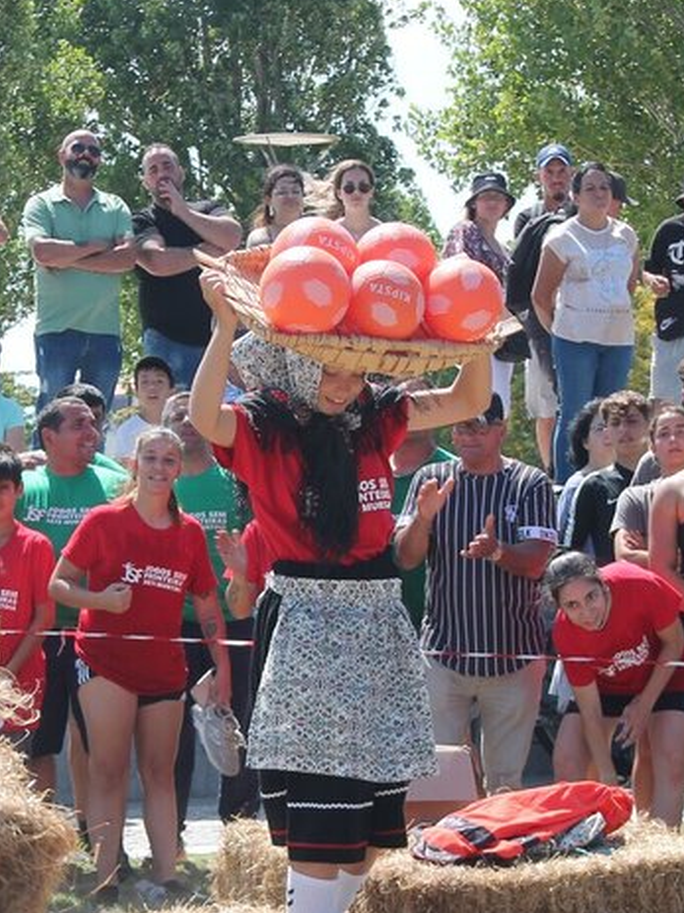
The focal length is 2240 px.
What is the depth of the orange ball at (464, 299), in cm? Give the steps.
Edges: (464, 255), (464, 343)
Actual span ≈ 23.3 cm
Apparent span = 343 - 255 = 88 px
Depth = focal length × actual span / apparent span = 2240 × 23.3 / 88 = 593.1 cm
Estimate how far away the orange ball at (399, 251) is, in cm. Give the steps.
Edges: (357, 239), (437, 261)
Actual span ≈ 22.3 cm
Apparent span = √((437 - 357)² + (261 - 239)²) = 83 px
Depth = focal length × actual span / apparent span = 2240 × 22.3 / 83 = 601.8 cm
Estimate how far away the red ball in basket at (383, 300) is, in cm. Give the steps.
Edges: (349, 300), (425, 300)
Actual span ≈ 19.6 cm
Apparent span = 425 - 349 = 76 px
Depth = focal length × actual span / apparent span = 2240 × 19.6 / 76 = 577.7 cm
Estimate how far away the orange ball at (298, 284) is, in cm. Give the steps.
Edges: (258, 290), (350, 290)
Actual span ≈ 23.6 cm
Apparent span = 350 - 258 = 92 px
Depth = focal length × actual span / apparent span = 2240 × 23.6 / 92 = 574.6 cm
